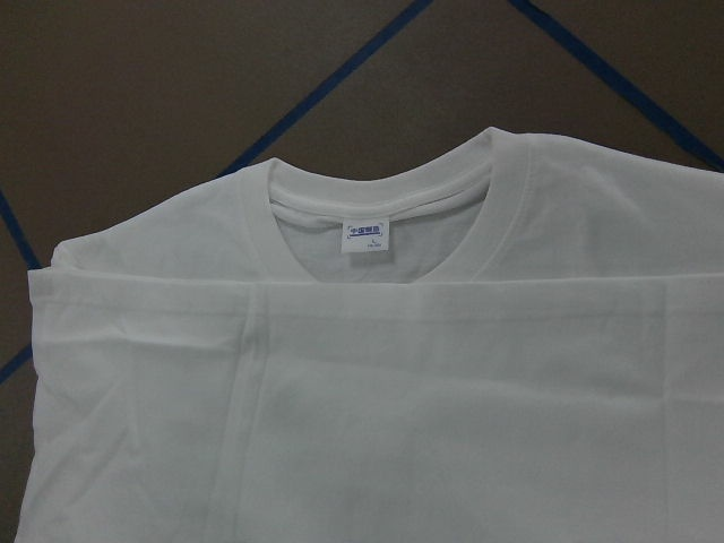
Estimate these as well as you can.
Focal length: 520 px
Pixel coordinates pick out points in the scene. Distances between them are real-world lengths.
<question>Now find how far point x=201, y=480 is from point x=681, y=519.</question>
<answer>26.8 cm</answer>
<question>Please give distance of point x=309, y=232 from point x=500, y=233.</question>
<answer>12.2 cm</answer>
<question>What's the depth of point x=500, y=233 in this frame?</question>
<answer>31.3 cm</answer>
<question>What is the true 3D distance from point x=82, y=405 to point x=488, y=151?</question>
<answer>32.4 cm</answer>
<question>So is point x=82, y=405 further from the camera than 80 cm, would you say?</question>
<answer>no</answer>
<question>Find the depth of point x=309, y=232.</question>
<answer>34.6 cm</answer>
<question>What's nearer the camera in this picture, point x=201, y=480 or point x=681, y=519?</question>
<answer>point x=681, y=519</answer>
